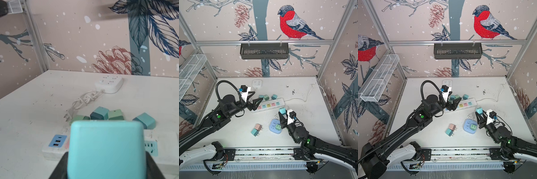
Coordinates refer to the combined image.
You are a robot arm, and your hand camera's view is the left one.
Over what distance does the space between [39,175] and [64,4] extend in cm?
66.7

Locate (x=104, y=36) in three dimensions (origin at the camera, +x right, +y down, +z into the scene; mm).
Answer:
(73, -238, 690)

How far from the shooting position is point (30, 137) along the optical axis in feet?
1.536

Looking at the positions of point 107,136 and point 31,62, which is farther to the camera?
point 31,62

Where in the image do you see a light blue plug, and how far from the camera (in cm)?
(105, 159), 7.9 cm

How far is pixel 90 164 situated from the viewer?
7.9 cm

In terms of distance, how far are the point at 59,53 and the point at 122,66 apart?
1.268ft

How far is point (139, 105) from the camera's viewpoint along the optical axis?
0.470m

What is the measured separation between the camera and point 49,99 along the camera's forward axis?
626 millimetres

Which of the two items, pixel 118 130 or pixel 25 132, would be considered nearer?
pixel 118 130

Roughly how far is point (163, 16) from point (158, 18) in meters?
0.019

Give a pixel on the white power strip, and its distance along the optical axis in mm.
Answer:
(164,147), 299 mm

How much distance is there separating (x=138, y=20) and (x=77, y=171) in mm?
621

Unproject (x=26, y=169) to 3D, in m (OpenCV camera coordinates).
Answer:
(-0.140, 0.167, 0.382)

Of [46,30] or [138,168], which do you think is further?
[46,30]

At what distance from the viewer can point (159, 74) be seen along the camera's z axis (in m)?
0.631

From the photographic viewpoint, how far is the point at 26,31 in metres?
0.861

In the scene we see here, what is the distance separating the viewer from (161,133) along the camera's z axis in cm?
32.8

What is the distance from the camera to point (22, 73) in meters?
0.877
